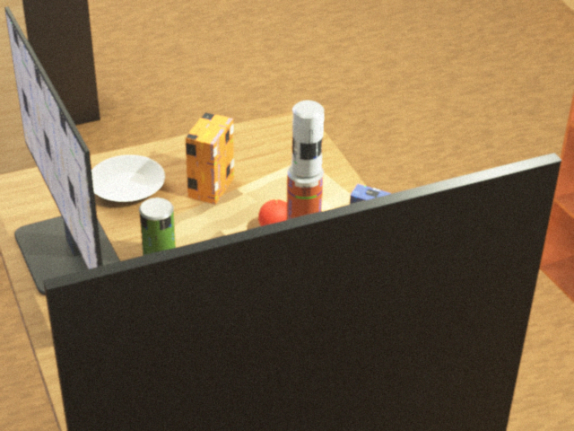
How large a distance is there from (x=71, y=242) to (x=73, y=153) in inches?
14.48

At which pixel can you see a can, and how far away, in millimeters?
[307,138], 2001 millimeters

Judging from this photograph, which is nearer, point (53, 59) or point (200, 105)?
point (53, 59)

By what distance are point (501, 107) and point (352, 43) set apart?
0.651m

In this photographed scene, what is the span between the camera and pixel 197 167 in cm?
237.9

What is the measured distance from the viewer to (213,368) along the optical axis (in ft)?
5.681

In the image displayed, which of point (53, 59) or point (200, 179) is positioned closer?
point (200, 179)

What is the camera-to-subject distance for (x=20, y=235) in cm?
232.2

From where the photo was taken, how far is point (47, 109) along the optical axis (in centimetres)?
206.2

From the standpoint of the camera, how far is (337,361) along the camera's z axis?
1836mm

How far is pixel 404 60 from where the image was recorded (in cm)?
424.2

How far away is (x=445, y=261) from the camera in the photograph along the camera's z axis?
179.3cm

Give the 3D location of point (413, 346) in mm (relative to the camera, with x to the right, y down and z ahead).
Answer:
(208, 213, 1888)

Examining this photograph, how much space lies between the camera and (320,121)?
6.535ft

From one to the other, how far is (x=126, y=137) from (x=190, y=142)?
5.022 ft

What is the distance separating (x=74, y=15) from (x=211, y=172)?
146.5 cm

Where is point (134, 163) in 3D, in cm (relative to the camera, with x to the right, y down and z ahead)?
(-33.2, -11.2, 250.9)

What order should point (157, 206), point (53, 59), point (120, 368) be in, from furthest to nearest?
point (53, 59) → point (157, 206) → point (120, 368)
